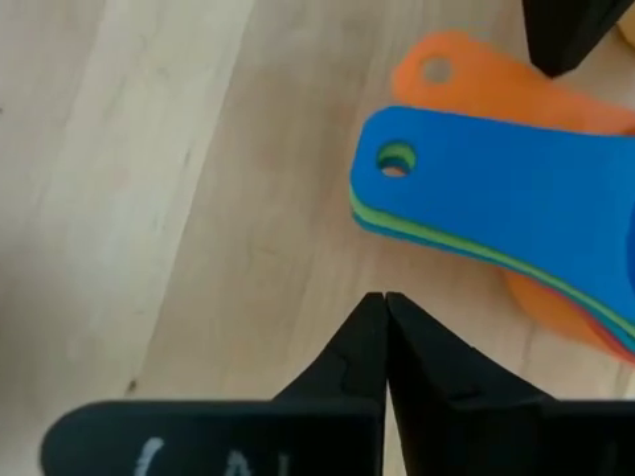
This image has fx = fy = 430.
So how far away from us is the spot at <606, 225> in this picture? (in centimetres) Digits only.
10.7
Is it the case that pixel <520, 358> is closer to the camera than pixel <553, 56>? Reply YES or NO.
NO
What depth does the camera see pixel <16, 107> at? (in centimetres) Digits only.
14.5
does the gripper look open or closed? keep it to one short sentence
it looks open, with a gap between the black parts at the top and bottom.
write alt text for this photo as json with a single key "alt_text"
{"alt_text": "colorful flat pieces with holes in their ends, including blue and orange ones, on a light wooden surface near black gripper parts"}
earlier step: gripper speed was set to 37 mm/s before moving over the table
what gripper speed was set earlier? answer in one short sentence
the gripper speed was set to 37 mm/s.
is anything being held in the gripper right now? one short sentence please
it doesn't look like the gripper is holding anything.
Judging by depth only, is pixel <273, 79> nearer to the viewer than pixel <385, 327>? Reply YES or NO.
NO
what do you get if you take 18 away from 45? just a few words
27
